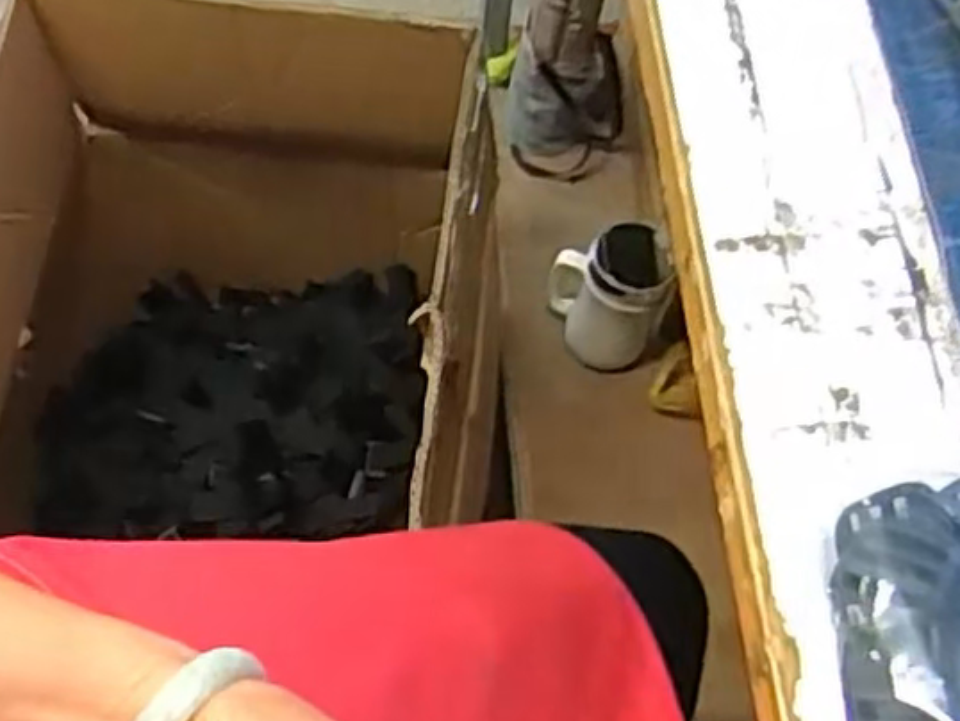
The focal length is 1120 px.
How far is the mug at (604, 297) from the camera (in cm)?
101.8
